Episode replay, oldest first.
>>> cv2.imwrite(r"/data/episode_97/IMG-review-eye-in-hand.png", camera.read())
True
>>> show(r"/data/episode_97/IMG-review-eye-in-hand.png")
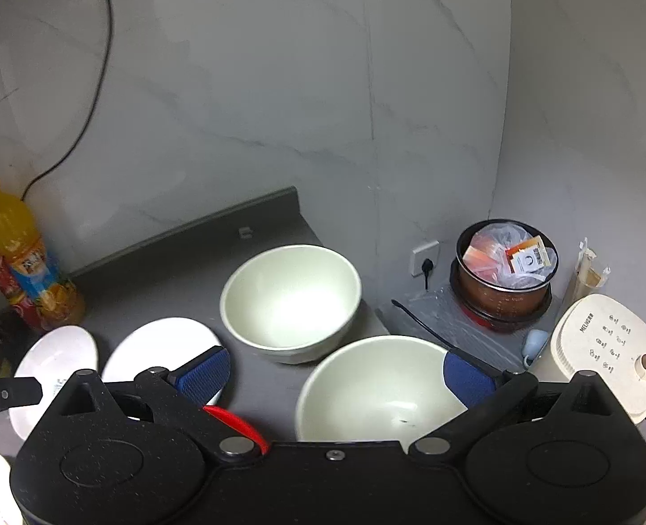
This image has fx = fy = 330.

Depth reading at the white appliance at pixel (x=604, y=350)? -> 11.8 in
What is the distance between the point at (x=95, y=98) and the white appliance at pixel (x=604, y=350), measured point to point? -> 29.9 in
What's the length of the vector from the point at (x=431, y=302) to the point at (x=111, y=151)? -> 26.6 in
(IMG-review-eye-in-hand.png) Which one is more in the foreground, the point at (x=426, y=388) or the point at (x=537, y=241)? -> the point at (x=426, y=388)
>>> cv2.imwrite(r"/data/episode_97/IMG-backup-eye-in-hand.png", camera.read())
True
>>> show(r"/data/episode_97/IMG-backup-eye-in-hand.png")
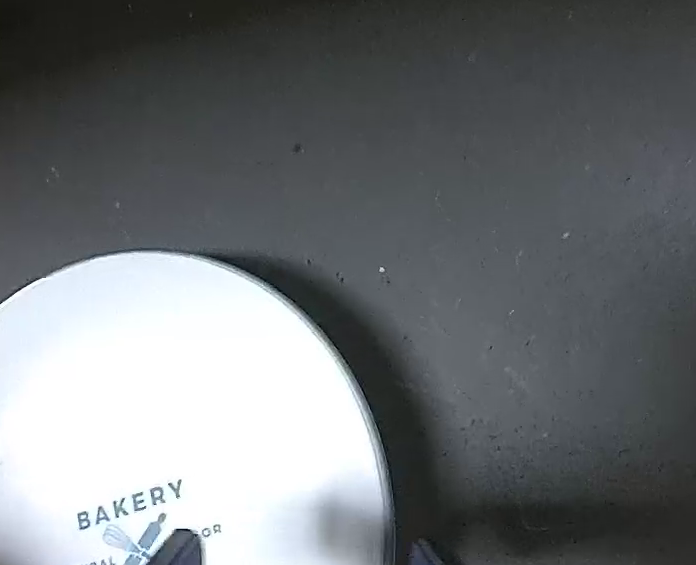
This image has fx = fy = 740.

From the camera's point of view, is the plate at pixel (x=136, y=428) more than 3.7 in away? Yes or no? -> yes
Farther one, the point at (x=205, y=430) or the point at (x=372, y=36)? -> the point at (x=372, y=36)
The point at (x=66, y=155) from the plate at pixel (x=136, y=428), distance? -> 5.2 in
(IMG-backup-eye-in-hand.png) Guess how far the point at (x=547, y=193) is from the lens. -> 9.1 in
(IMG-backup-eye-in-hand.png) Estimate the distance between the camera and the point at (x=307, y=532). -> 7.5 in
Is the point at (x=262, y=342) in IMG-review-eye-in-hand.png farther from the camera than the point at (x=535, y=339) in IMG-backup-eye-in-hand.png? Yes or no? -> yes
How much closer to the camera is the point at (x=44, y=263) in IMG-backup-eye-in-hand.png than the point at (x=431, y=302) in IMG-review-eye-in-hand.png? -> 16.8 in
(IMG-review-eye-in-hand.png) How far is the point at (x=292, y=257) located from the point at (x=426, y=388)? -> 8.6 in
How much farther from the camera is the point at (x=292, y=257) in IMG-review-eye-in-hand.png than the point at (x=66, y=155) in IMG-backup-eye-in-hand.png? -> 4.3 in
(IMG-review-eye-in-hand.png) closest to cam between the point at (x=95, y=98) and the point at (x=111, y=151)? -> the point at (x=95, y=98)
